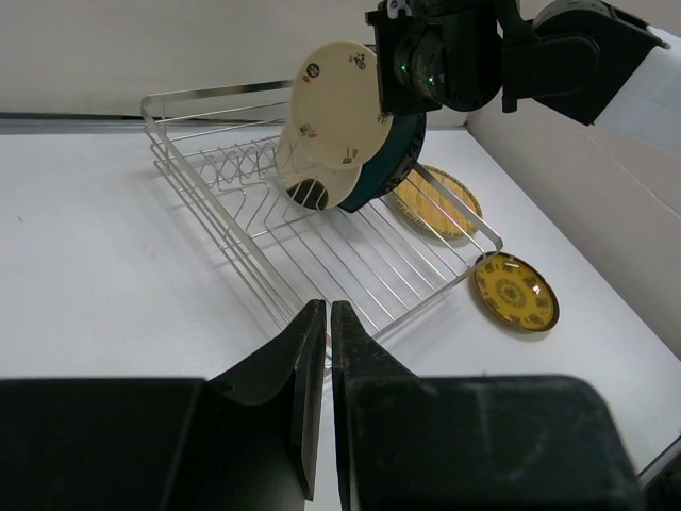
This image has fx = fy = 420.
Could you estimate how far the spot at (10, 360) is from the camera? 367 millimeters.
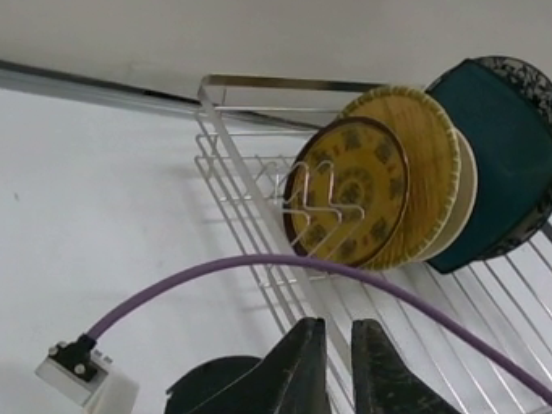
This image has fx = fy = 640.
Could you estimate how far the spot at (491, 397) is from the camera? 569 millimeters.
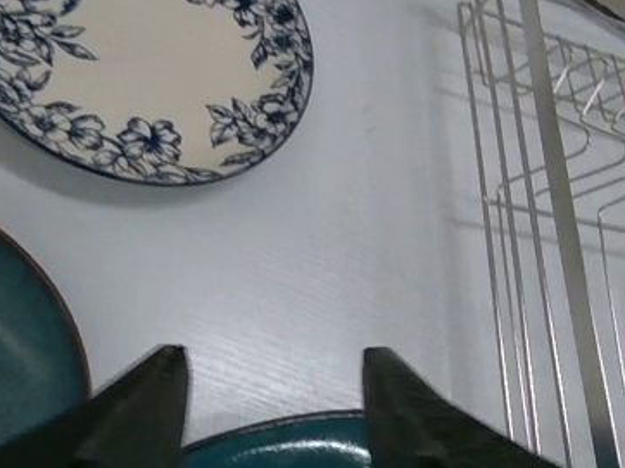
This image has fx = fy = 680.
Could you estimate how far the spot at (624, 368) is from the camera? 481 millimeters.
